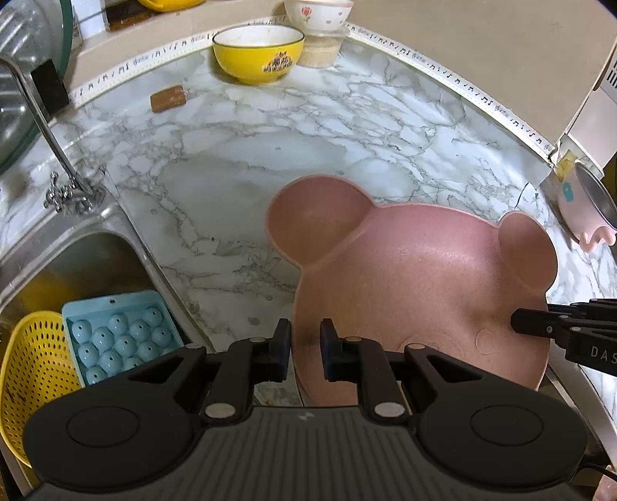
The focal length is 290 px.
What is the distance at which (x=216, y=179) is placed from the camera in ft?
0.896

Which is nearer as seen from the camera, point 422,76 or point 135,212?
point 135,212

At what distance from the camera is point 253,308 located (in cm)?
21.6

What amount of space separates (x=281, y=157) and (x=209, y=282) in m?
0.154

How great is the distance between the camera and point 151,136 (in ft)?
0.988

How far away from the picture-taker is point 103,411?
0.166 ft

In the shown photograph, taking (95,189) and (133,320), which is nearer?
(95,189)

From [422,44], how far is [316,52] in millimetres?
172

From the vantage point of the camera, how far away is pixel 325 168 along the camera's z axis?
29.1 cm

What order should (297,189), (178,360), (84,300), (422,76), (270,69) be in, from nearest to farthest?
(178,360) < (297,189) < (84,300) < (270,69) < (422,76)

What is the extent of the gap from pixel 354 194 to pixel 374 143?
170mm

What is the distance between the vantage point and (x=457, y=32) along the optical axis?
10.78 inches

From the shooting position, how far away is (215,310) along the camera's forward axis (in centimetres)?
21.2

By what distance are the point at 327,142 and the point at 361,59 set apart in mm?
248

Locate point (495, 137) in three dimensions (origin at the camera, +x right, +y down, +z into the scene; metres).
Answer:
(0.277, -0.178, 0.331)

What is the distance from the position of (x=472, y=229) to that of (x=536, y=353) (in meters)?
0.110

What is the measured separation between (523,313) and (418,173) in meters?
0.196

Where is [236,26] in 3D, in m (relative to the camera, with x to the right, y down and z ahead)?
(-0.108, -0.361, 0.333)

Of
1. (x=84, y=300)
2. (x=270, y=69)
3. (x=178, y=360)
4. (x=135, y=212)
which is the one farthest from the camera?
(x=270, y=69)

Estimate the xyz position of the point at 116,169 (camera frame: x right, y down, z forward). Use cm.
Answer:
(-22.0, -10.3, 27.3)

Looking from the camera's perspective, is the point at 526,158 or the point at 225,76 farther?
the point at 225,76

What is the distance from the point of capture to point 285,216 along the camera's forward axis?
185mm

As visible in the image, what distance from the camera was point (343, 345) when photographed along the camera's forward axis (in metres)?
0.105
